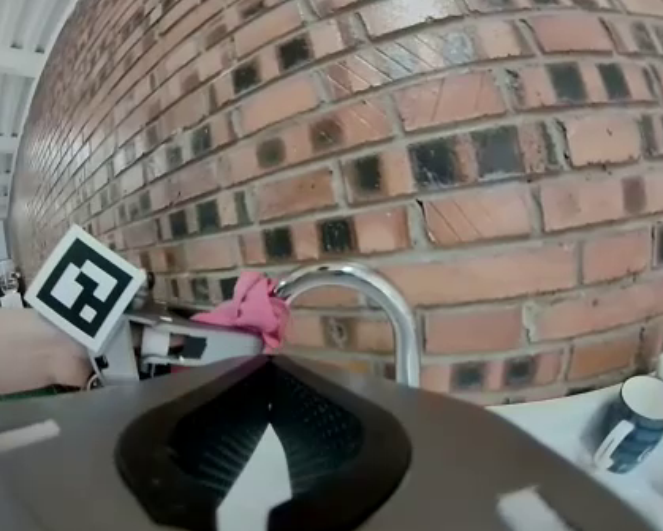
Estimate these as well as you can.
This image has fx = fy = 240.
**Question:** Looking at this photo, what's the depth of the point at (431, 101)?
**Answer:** 0.218 m

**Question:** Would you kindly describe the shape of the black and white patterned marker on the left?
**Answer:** A tilted square.

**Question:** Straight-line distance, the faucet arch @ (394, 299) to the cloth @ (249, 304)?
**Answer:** 0.124 m

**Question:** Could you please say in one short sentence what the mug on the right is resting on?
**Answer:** The mug is resting on a white surface.

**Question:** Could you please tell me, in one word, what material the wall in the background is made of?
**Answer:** Brick.

